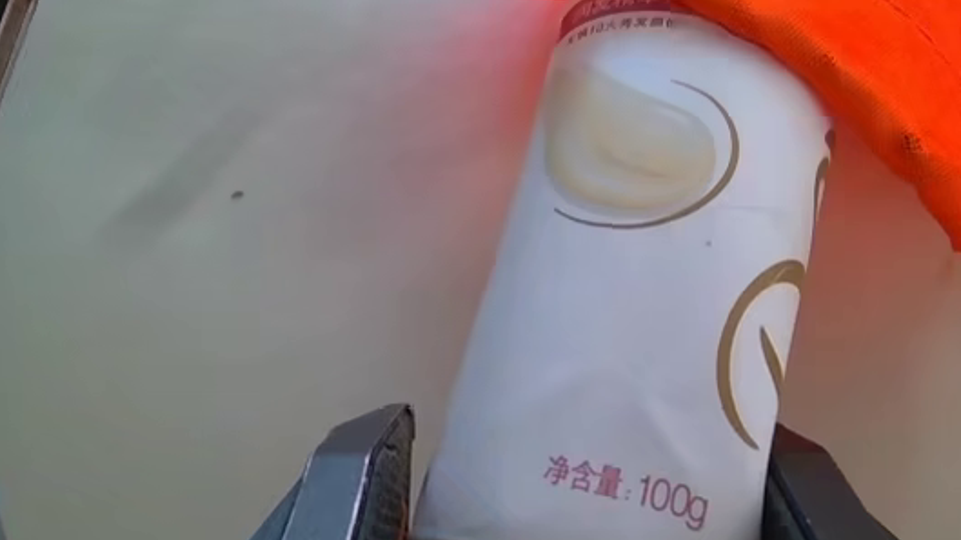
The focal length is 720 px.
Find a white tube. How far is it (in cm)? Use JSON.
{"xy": [642, 433], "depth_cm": 7.4}
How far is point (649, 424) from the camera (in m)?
0.07
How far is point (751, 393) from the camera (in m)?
0.08
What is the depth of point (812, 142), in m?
0.09
